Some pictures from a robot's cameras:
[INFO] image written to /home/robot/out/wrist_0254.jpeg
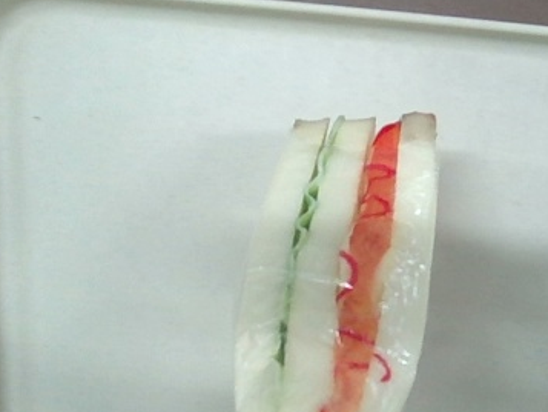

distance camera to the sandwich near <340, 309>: 13 cm
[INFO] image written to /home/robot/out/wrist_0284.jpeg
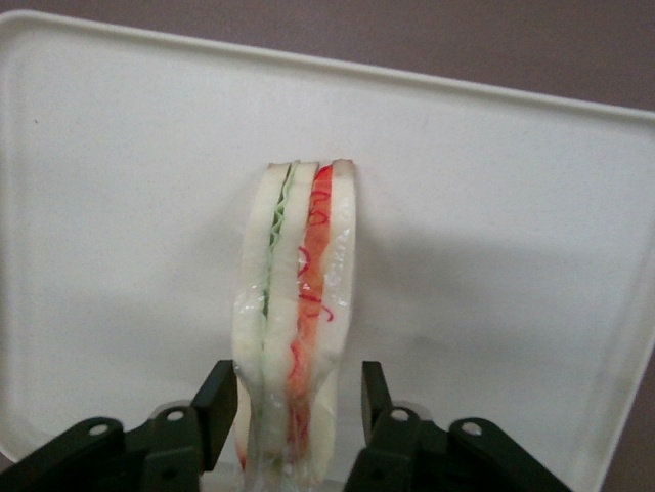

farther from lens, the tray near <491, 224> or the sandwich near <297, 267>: The tray
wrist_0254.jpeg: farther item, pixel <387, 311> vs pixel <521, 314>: Pixel <521, 314>
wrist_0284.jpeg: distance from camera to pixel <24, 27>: 20 cm
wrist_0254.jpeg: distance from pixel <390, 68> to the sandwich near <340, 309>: 13 cm
